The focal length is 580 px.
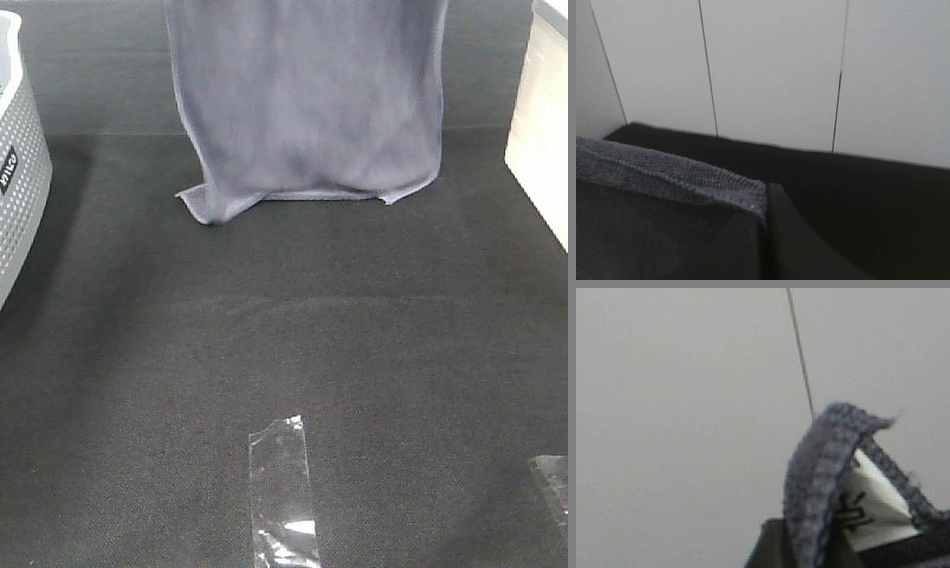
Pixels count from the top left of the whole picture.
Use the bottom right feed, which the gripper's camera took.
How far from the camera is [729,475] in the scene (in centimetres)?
80.2

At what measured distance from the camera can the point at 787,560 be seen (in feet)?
0.325

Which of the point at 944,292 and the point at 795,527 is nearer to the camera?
the point at 795,527

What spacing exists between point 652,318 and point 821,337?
0.833 feet

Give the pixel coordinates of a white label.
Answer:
[871, 506]

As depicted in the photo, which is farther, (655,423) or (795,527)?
(655,423)

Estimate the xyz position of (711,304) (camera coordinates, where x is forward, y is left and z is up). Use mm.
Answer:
(778, 68, 166)

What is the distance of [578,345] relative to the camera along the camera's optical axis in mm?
708

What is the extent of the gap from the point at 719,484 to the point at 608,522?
0.149m

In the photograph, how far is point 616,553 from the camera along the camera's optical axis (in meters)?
0.743

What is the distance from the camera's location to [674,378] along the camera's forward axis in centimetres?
76.0

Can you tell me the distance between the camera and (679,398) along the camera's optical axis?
765mm

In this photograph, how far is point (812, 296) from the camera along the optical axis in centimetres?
84.9

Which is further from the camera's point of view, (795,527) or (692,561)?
(692,561)

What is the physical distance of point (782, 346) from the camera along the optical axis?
0.828m

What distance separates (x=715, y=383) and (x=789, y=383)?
0.376 feet

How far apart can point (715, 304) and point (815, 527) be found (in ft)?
2.317

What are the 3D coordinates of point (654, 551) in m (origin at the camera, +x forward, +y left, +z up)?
(0.764, 0.138, -0.158)
